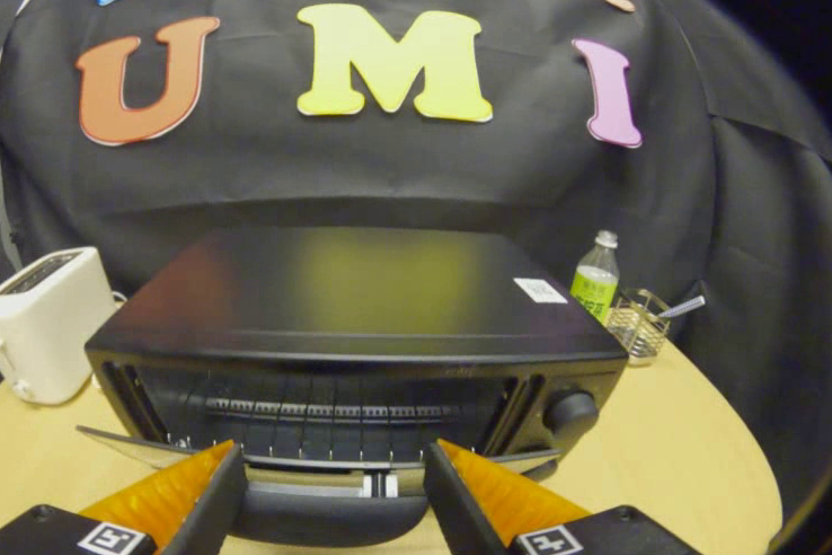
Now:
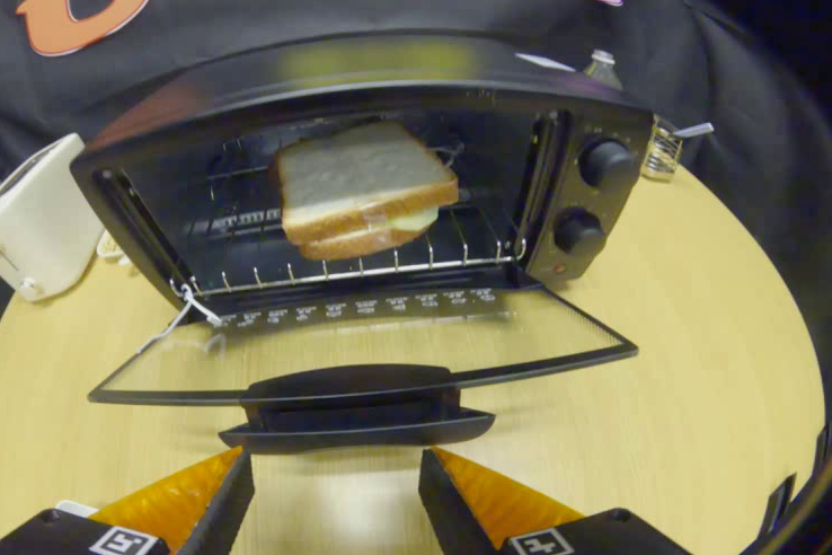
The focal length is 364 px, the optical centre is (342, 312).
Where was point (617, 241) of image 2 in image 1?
[581, 448]
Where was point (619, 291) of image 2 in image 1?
hidden
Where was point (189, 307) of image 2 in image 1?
hidden
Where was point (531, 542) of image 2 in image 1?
on the gripper
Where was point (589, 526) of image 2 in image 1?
on the gripper
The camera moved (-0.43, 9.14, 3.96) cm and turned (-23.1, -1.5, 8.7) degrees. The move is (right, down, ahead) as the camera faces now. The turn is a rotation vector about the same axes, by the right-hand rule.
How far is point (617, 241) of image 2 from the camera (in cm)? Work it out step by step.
Match in image 1: (581, 448)
Lens distortion: too large to triangulate
Estimated depth ≈ 29.8 cm
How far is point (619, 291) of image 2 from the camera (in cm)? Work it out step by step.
Match in image 1: hidden, so can't triangulate
Estimated depth ≈ 25.7 cm
